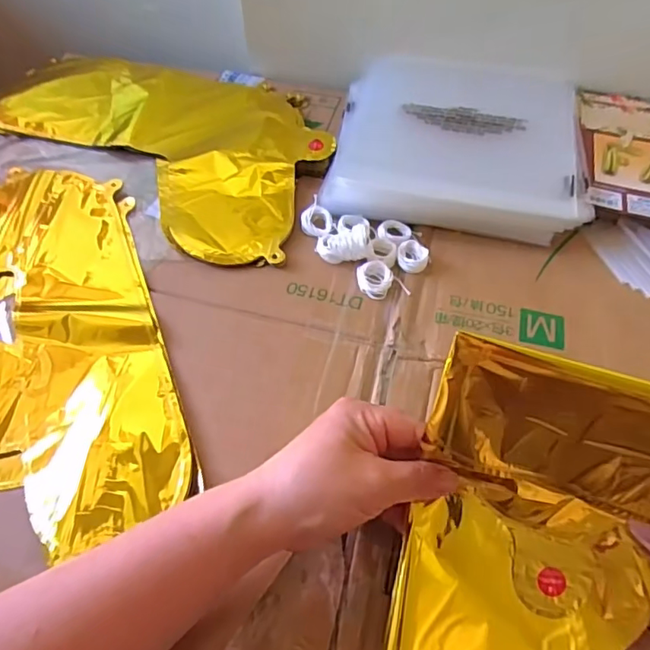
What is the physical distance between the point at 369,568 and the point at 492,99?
0.468m

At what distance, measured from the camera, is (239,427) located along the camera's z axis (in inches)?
15.07

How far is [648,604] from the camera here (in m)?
0.307

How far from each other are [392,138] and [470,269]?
0.160 metres

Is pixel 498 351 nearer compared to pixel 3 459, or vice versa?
pixel 498 351

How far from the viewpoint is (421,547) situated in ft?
1.029

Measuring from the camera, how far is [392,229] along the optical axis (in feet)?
1.593

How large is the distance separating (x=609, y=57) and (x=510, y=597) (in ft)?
2.101

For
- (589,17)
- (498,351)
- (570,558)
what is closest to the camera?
(498,351)

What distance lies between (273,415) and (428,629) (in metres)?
0.164

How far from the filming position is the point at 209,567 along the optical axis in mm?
267

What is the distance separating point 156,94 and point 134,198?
6.45 inches

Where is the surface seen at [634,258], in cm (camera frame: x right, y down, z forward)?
(26.0, -5.6, 47.0)

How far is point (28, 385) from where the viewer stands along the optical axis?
1.317 ft

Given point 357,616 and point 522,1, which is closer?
point 357,616

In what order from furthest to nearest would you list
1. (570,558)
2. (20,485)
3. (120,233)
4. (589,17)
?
(589,17)
(120,233)
(20,485)
(570,558)

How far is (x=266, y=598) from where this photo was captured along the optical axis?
32.8 centimetres

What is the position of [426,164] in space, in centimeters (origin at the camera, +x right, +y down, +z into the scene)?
(9.4, -15.0, 51.2)

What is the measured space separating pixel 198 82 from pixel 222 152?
0.135 metres

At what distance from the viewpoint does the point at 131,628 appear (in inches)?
9.75

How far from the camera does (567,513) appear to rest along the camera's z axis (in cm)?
31.9

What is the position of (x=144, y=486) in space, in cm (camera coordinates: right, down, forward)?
(-11.9, 10.6, 35.1)

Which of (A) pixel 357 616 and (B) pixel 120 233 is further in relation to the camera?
(B) pixel 120 233
